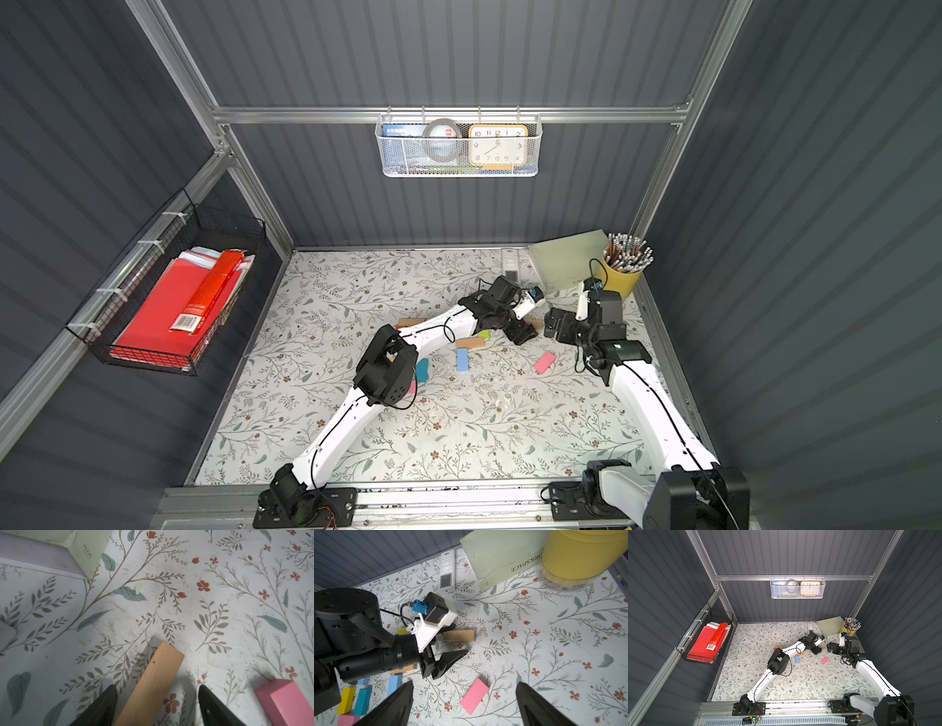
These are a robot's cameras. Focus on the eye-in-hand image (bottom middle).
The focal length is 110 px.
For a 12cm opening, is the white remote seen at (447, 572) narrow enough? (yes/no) yes
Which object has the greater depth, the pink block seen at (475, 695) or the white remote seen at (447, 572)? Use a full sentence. As for the pink block seen at (475, 695) and the white remote seen at (447, 572), the farther away is the white remote.
